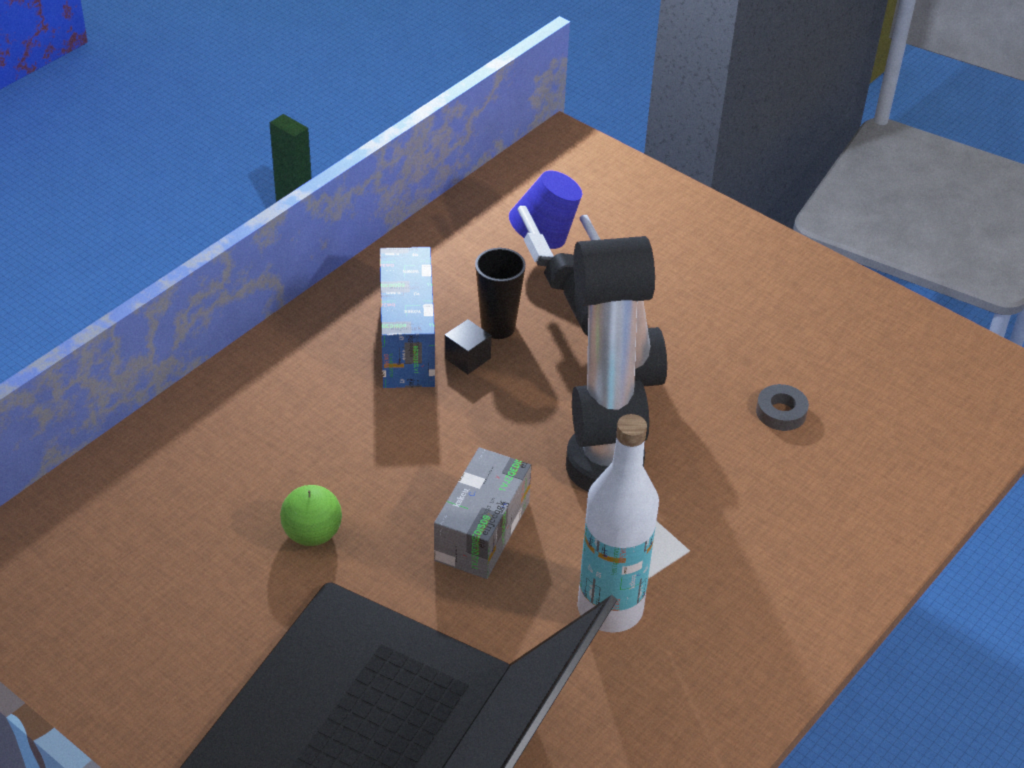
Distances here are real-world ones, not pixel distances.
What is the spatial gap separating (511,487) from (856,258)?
130.8 cm

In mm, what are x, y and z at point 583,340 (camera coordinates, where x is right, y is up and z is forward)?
(95, 58, 2250)

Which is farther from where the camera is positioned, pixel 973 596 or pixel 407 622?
pixel 973 596

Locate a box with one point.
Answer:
(482, 513)

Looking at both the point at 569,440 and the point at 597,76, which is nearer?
the point at 569,440

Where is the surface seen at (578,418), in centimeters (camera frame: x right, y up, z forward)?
(7.9, -4.1, 201.0)

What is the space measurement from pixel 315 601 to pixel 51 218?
2102 mm

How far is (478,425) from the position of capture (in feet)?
7.00

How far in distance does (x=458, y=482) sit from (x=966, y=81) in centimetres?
272.0

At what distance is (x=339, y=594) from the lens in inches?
75.72

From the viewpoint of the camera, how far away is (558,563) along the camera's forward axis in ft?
6.50

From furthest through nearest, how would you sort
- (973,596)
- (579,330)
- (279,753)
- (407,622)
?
(973,596) > (579,330) > (407,622) > (279,753)

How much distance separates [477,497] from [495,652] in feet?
0.60

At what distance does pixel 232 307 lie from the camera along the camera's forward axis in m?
2.19

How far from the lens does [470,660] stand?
6.118 feet

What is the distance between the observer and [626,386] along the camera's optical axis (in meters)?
1.98

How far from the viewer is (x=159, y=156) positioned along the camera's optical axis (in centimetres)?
392.8

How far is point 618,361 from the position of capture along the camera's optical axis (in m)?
1.95
